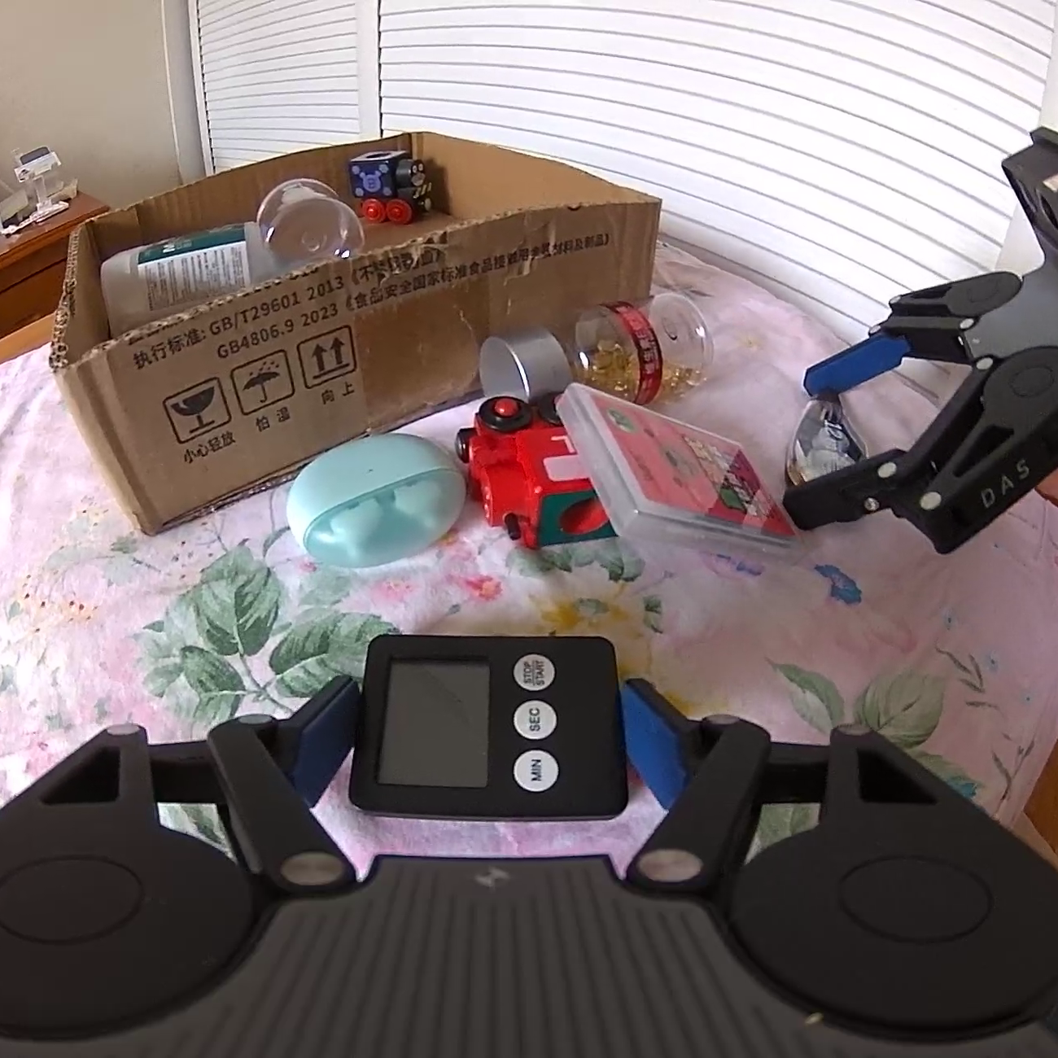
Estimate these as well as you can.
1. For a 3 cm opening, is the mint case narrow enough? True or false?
False.
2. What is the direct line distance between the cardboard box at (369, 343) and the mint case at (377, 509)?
My estimate is 6.3 cm.
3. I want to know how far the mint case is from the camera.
About 18.8 cm.
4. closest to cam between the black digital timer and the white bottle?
The black digital timer is closest.
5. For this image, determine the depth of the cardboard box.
It's about 20.4 cm away.
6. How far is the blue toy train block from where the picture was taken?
Close to 35.5 cm.
